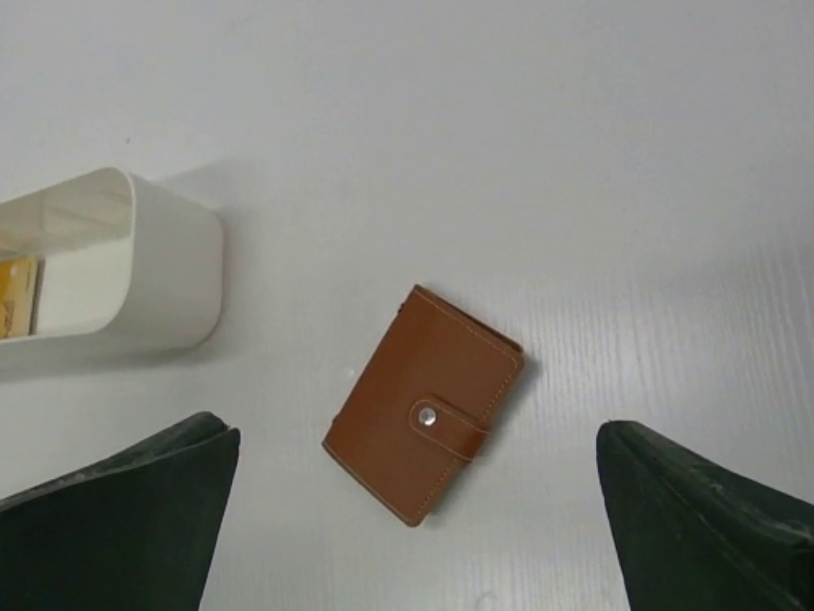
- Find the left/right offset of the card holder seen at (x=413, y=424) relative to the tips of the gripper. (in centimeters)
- left: 1.3 centimetres
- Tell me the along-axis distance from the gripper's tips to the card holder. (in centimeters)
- 9.7 centimetres
